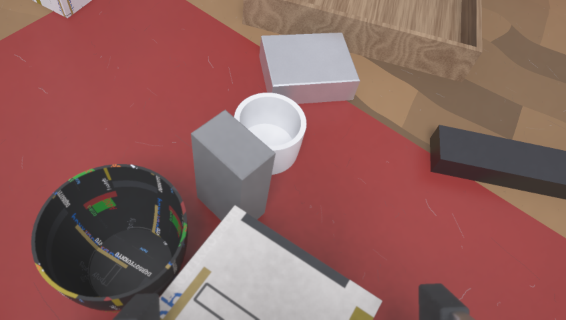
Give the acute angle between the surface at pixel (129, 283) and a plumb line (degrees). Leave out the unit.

90

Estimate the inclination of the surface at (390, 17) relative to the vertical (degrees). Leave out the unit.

90

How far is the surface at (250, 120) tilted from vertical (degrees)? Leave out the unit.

2

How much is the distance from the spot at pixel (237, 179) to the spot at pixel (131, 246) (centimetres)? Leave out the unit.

8

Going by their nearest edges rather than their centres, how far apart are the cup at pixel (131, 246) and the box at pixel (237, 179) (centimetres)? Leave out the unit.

2

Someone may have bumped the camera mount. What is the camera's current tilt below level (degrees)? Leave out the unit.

57

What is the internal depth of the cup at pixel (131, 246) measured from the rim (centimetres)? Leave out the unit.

5

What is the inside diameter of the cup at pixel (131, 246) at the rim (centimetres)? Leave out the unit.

6

